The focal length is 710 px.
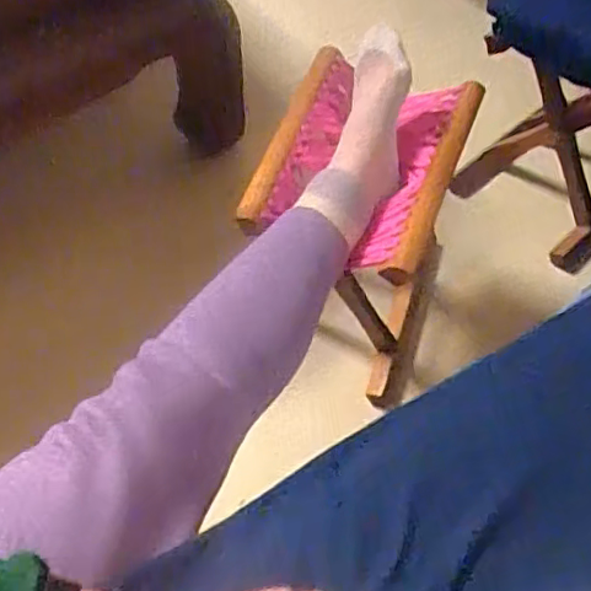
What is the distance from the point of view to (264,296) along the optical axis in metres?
0.697

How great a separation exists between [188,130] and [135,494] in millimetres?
973

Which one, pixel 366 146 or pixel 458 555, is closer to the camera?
pixel 458 555

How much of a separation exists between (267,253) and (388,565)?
33.9cm

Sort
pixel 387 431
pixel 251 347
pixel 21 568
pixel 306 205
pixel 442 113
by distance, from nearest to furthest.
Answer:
pixel 21 568 < pixel 387 431 < pixel 251 347 < pixel 306 205 < pixel 442 113

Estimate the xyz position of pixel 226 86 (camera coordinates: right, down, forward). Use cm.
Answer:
(-12.3, -37.4, 126.7)

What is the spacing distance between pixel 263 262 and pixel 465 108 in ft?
1.132

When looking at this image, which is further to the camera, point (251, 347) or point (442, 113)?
point (442, 113)

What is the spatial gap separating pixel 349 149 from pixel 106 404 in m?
0.434

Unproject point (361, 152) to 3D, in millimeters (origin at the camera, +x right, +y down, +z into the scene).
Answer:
(78, -167, 836)

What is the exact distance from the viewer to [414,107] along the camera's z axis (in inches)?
35.31

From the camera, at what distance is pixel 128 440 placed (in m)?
0.514

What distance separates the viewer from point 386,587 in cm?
49.5

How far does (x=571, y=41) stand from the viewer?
101.2 centimetres

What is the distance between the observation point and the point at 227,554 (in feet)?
1.663

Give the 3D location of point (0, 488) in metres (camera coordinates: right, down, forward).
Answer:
(-0.203, 0.133, 0.489)

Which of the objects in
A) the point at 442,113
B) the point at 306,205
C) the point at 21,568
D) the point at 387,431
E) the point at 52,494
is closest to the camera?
the point at 21,568

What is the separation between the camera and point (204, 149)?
4.508 feet

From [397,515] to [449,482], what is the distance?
1.87 inches

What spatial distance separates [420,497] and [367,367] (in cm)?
56.1

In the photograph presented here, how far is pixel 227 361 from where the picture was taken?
645 mm

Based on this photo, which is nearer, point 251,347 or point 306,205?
point 251,347

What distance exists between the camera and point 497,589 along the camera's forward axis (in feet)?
1.624
